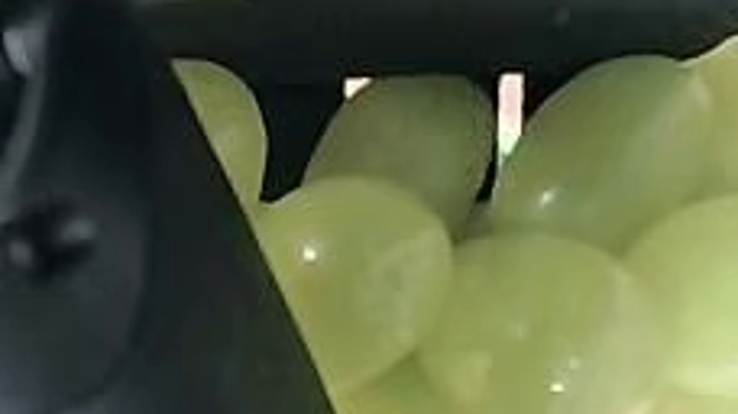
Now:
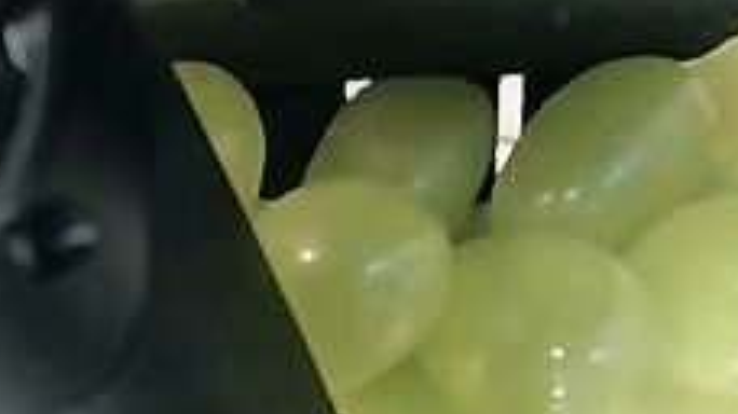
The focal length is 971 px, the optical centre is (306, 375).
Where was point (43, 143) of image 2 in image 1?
on the gripper
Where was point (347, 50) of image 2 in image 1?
on the gripper
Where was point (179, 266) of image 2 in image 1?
on the gripper
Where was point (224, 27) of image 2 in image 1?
on the gripper
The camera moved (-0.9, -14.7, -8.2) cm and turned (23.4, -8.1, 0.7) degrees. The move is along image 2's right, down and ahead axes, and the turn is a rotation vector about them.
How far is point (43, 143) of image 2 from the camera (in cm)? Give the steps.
Same point in image 1: it moves with the camera, so can't triangulate
Depth by eye ≈ 5.4 cm
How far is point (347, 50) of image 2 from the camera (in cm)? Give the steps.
Same point in image 1: it moves with the camera, so can't triangulate
Depth by eye ≈ 9.1 cm
